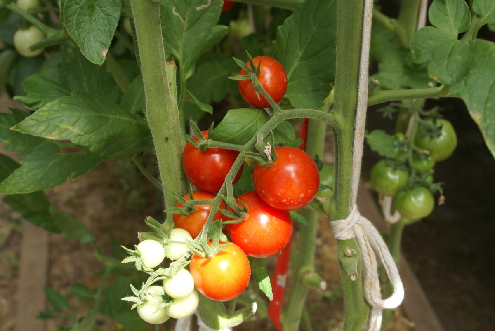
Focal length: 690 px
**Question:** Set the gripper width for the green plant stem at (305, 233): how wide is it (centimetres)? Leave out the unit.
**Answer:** 1.1

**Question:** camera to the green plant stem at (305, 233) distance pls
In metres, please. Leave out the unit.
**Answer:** 0.461

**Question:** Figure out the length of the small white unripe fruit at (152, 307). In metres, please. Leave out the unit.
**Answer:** 0.016

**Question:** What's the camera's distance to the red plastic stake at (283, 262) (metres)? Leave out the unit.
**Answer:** 0.436

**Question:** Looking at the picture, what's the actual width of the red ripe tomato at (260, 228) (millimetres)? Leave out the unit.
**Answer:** 29

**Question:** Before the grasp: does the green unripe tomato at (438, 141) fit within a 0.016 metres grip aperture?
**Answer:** no

